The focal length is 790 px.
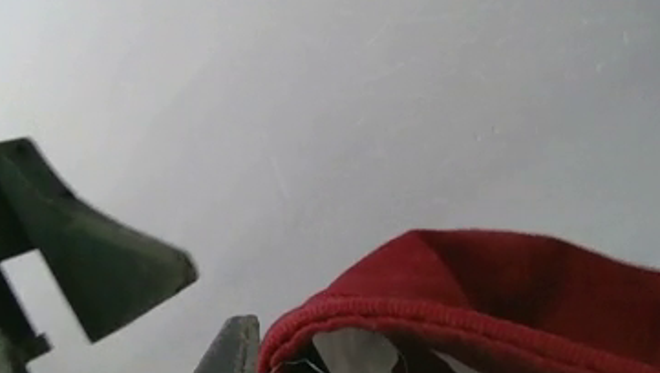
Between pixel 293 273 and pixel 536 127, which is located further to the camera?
pixel 293 273

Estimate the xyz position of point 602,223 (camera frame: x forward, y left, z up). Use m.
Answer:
(0.686, -0.230, -0.033)

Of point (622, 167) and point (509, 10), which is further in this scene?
point (622, 167)

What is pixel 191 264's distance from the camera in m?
0.307

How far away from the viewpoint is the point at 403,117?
655 millimetres

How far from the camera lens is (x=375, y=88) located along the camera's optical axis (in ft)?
2.120

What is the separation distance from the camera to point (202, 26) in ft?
2.073

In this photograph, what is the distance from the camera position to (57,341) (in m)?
0.797

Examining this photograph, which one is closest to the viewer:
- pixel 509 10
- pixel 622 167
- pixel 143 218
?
pixel 509 10

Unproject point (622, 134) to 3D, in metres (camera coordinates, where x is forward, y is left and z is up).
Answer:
(0.648, -0.232, 0.040)

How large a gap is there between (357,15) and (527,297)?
46.0cm

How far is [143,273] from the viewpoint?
315 mm

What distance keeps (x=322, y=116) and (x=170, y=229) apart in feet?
0.596

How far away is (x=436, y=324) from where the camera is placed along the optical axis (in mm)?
118

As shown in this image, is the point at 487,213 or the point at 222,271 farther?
the point at 222,271

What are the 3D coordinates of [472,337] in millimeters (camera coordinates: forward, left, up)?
(118, -21, -23)

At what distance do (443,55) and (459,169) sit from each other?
9.9 centimetres

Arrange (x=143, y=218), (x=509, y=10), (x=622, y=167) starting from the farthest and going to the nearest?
1. (x=143, y=218)
2. (x=622, y=167)
3. (x=509, y=10)

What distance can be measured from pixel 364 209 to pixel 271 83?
0.454ft

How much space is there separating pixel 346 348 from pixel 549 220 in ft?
1.949

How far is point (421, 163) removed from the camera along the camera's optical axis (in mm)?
673

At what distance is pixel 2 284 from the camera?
33.8 centimetres

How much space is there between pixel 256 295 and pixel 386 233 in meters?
0.142
